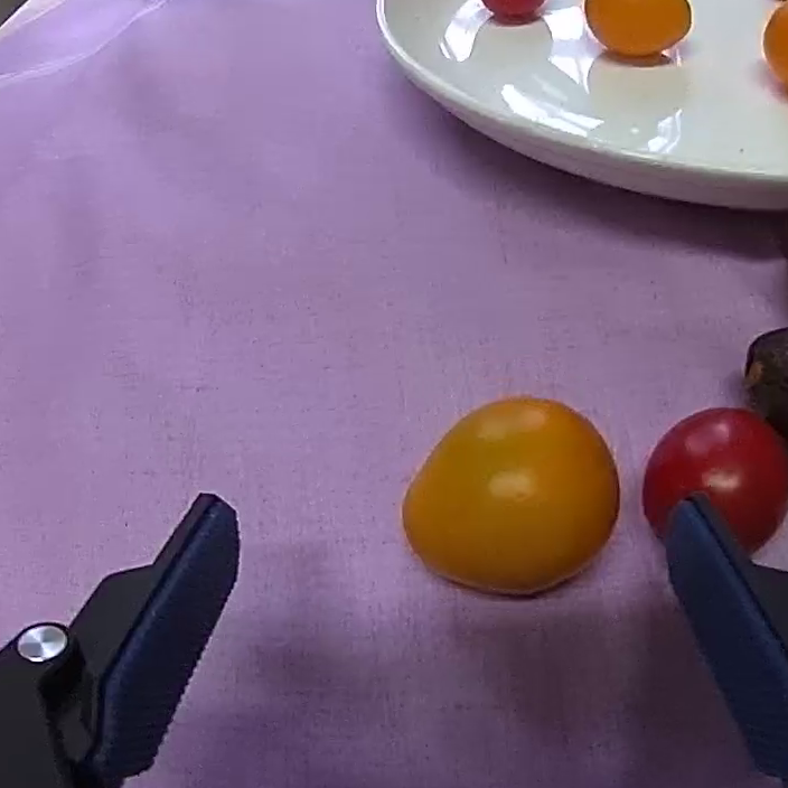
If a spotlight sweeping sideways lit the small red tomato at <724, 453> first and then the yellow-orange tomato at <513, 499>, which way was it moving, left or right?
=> left
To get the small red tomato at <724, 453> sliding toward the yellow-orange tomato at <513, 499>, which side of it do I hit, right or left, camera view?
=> right
